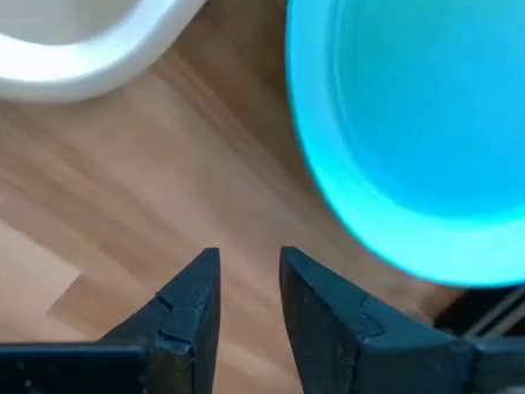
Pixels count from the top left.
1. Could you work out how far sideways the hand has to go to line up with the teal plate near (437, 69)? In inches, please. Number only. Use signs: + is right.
3.9
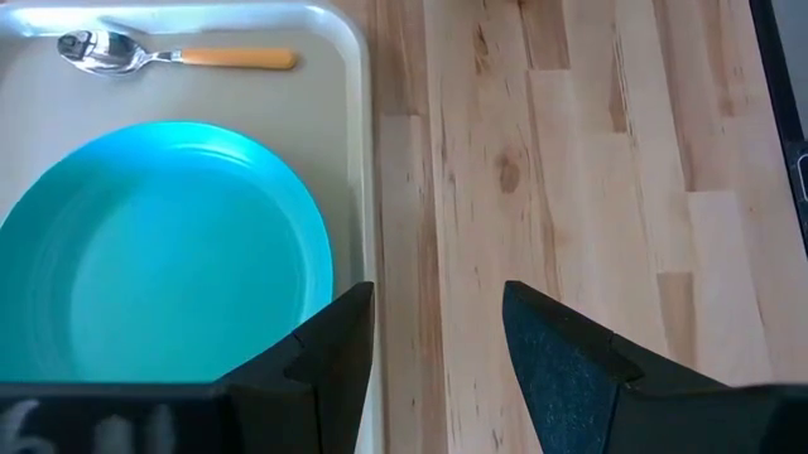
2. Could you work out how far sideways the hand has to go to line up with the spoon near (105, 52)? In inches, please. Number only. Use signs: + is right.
-10.4
